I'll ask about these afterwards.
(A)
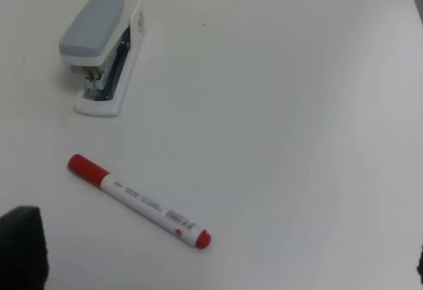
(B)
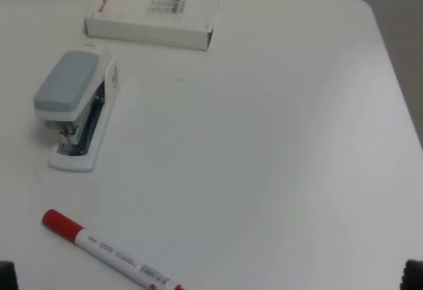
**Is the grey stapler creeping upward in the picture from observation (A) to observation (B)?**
no

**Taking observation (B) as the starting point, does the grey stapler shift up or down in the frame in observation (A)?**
up

